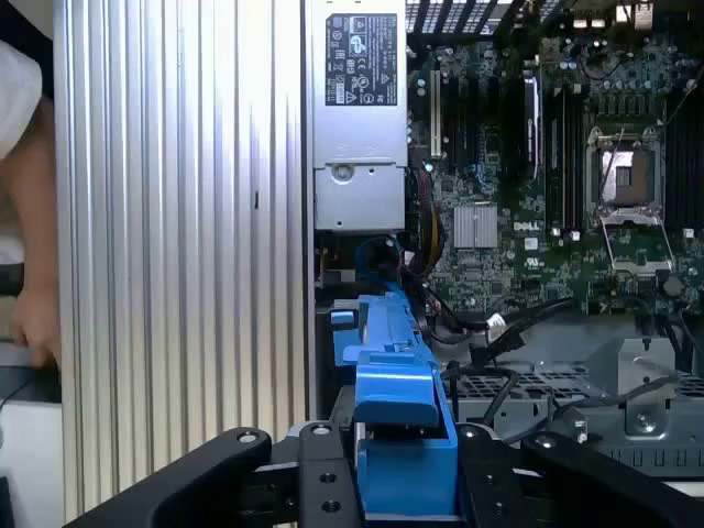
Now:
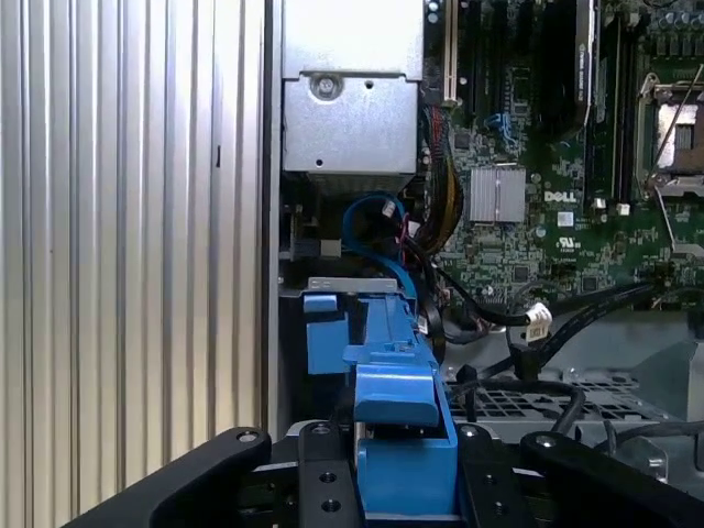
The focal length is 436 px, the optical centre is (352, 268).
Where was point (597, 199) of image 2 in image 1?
[554, 228]
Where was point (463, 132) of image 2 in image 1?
[448, 178]
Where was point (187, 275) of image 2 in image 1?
[234, 294]
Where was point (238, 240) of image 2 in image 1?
[273, 266]
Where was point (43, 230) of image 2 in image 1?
[123, 262]
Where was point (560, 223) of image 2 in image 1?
[527, 247]
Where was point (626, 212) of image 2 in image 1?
[577, 238]
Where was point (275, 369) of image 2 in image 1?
[313, 362]
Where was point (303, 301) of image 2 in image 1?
[330, 317]
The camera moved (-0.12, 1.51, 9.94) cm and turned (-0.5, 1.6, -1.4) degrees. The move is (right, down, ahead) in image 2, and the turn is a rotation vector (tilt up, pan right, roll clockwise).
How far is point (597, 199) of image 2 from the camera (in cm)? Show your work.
Same point in image 1: (554, 228)
Lens distortion: small
Corrected for the turn = (554, 228) rotated by (0.5, -1.6, 1.4) degrees = (540, 229)
Shift in x = 540 - 597 = -57 px
Pixels from centre = 540 - 352 = 188 px
Depth = (focal length × move right - pixels from centre × move ahead) / shift = (436 × (-0.12) - 188 × 9.94) / (-57) = (-52.32 - 1868.72) / (-57) = -1921.04 / (-57) = 33.7 cm
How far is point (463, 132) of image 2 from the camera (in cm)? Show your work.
Same point in image 1: (448, 178)
Lens distortion: small
Corrected for the turn = (448, 178) rotated by (0.5, -1.6, 1.4) degrees = (438, 177)
Shift in y = 177 - 132 = 45 px
Pixels from centre = 177 - 268 = -91 px
Depth = (focal length × move down - pixels from centre × move ahead) / shift = (436 × 1.51 - (-91) × 9.94) / 45 = (658.36 - (-904.54)) / 45 = 1562.9 / 45 = 34.7 cm
